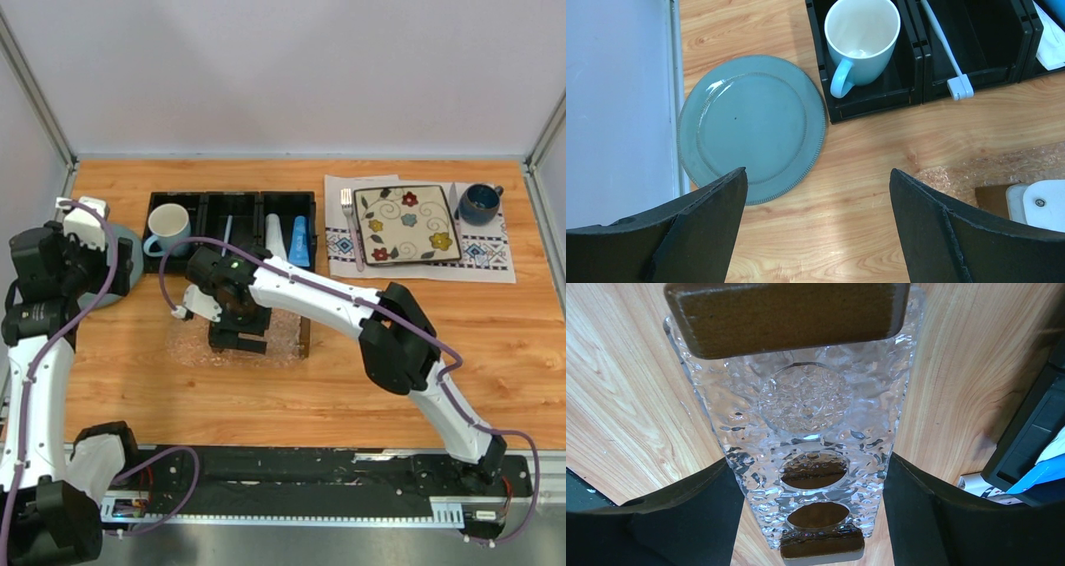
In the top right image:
left or right for the blue plate located at (x=752, y=126)

left

find the forward offset of the blue plate located at (x=752, y=126) from the fingertips along the approach axis
Report lengths in cm.

17.6

